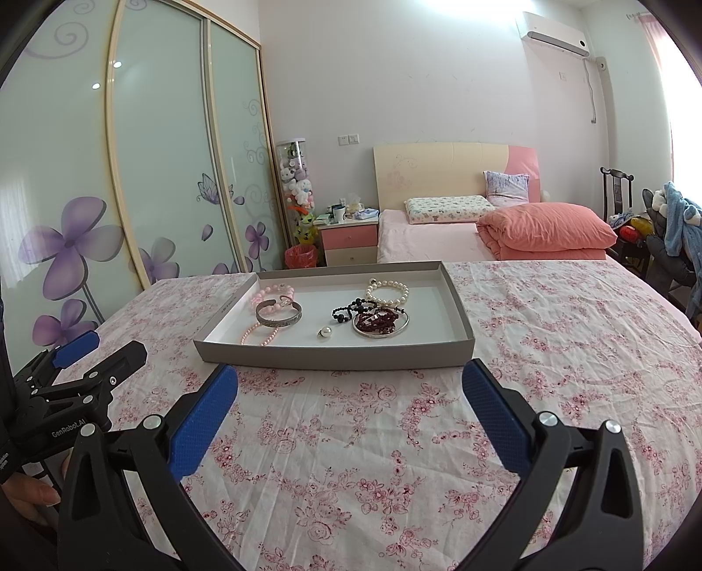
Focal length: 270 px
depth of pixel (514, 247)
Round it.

41 inches.

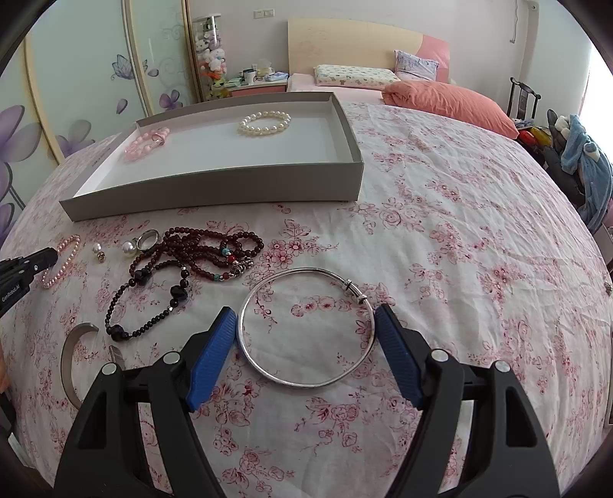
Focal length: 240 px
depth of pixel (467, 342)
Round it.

4 inches.

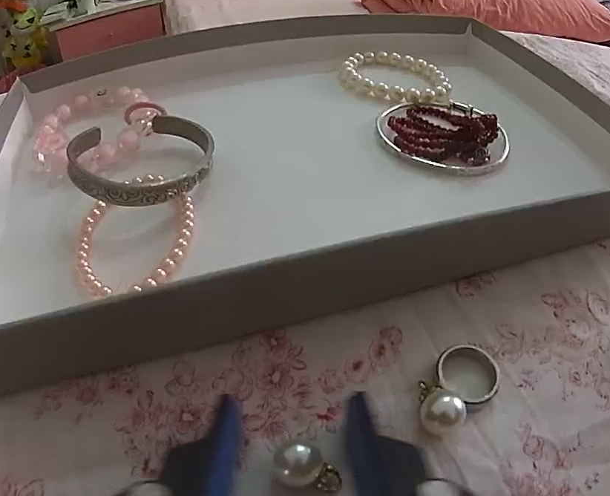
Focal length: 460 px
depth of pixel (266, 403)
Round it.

5 inches.

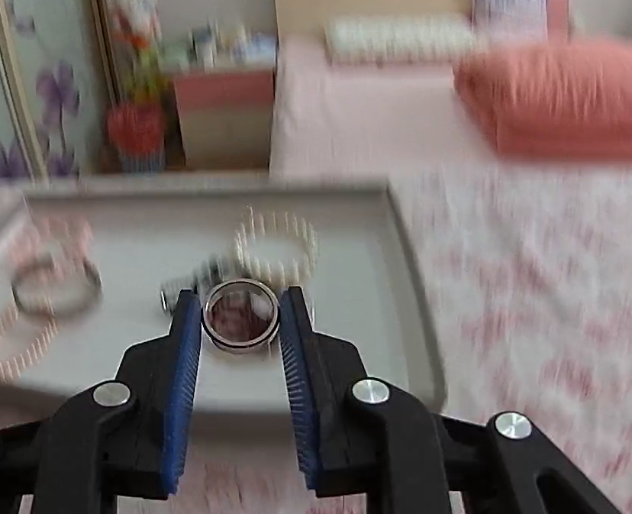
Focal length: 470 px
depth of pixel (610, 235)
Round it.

14 inches.

